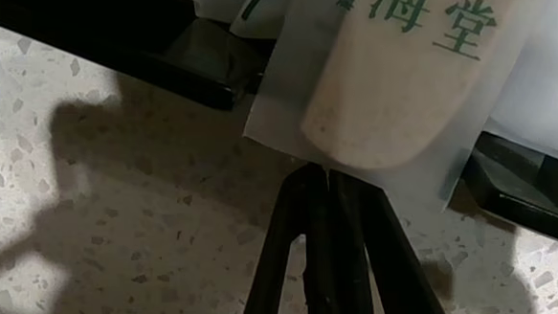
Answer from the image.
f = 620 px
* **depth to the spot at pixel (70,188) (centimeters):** 15.9
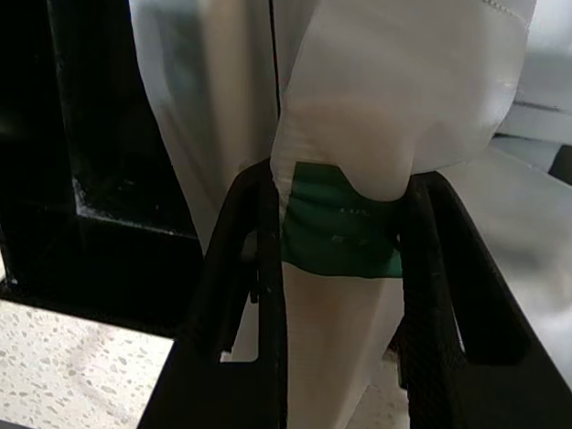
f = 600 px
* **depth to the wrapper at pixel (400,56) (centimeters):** 12.0
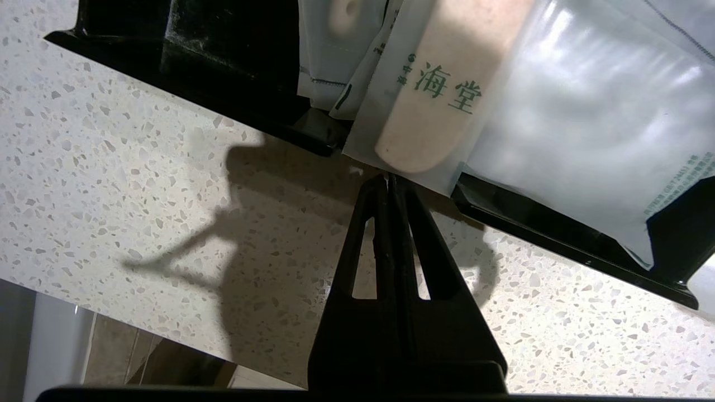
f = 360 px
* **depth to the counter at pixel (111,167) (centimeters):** 16.5
